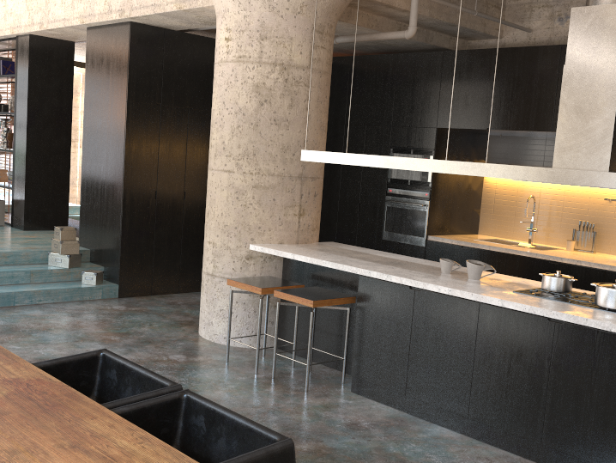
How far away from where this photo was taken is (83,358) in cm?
365

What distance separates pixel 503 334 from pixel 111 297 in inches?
202

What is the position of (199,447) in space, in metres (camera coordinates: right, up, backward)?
(-0.44, -0.87, -3.06)

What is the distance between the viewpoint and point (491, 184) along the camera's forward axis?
9.18 metres

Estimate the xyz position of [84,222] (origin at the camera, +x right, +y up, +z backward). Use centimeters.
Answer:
(-265, 11, -916)

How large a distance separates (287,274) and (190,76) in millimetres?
3246

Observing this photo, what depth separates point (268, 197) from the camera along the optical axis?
6695 millimetres

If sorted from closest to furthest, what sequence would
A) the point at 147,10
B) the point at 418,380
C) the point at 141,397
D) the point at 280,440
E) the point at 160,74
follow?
1. the point at 280,440
2. the point at 141,397
3. the point at 418,380
4. the point at 147,10
5. the point at 160,74

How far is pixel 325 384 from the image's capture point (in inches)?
232

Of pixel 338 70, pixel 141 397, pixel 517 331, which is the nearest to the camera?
pixel 141 397

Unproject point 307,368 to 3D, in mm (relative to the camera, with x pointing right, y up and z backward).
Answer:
(-2, -1022, -5646)

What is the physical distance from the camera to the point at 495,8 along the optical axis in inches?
350

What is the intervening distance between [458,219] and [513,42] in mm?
2184

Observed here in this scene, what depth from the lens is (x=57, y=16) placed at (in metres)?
9.30

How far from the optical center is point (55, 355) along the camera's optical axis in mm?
6191

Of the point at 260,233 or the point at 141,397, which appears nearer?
the point at 141,397

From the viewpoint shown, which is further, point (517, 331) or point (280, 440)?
point (517, 331)

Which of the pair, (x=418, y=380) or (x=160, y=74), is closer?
(x=418, y=380)

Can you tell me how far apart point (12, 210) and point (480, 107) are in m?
6.47

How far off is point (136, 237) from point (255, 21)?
3164mm

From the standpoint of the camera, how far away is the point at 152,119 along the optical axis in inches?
339

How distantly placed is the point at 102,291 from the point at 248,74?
10.6 feet

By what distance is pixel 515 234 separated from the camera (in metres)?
8.94
